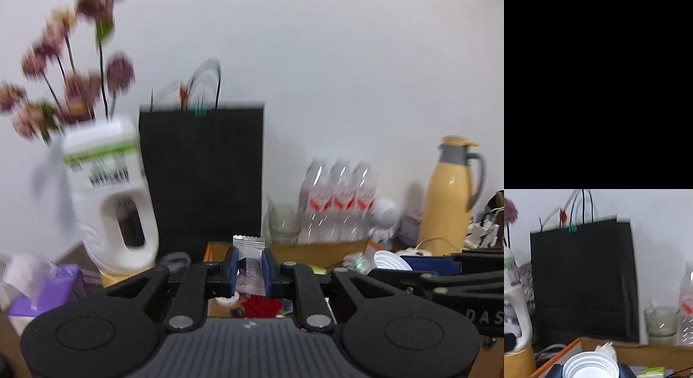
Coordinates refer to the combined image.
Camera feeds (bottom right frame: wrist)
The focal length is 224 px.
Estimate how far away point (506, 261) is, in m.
0.397
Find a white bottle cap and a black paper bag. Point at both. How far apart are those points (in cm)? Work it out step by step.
White bottle cap: pixel (590, 377), depth ≈ 13.5 cm
Black paper bag: pixel (582, 281), depth ≈ 50.5 cm
Offset across the image ≈ 12.0 cm
Depth offset = 50.5 - 13.5 = 37.0 cm
Distance = √(offset across the image² + depth offset²) = √(12.0² + 37.0²) = 38.9 cm
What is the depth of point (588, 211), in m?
0.545
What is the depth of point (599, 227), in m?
0.449
